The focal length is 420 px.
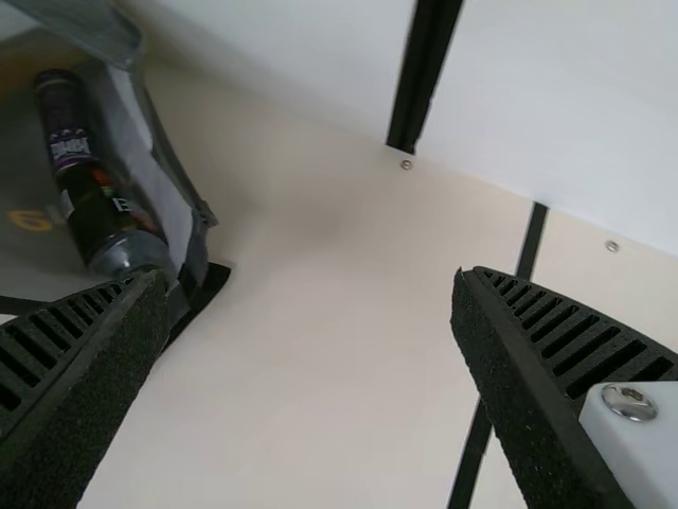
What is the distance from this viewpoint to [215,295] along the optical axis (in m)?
0.426

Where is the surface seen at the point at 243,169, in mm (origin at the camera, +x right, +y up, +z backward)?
(-116, 101, -499)

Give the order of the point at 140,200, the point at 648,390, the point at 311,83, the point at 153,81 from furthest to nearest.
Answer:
the point at 153,81
the point at 311,83
the point at 140,200
the point at 648,390

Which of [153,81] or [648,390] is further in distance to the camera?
[153,81]

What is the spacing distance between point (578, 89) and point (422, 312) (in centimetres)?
25.0

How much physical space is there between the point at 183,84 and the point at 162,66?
4.7 centimetres

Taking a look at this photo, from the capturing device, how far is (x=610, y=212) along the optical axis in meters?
0.463

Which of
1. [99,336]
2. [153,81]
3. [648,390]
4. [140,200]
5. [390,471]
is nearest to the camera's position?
[648,390]

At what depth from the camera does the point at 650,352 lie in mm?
74

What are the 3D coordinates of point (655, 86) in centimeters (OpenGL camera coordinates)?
(25.7, 13.6, -33.5)

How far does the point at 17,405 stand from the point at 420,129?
18.49 inches

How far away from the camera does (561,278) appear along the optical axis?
0.456m

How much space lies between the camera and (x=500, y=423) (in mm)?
84

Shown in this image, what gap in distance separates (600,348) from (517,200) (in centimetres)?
45.8

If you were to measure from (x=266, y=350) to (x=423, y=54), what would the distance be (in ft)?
1.064

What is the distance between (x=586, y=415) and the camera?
63 mm

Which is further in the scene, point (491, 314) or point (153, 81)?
point (153, 81)

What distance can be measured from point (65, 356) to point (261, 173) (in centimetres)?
43.7

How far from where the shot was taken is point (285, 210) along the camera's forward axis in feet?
1.563

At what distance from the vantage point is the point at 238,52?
0.498m

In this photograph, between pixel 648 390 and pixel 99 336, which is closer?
pixel 648 390

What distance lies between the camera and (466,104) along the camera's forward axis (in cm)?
42.6

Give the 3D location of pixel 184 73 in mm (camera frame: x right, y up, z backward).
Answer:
(-210, 244, -561)
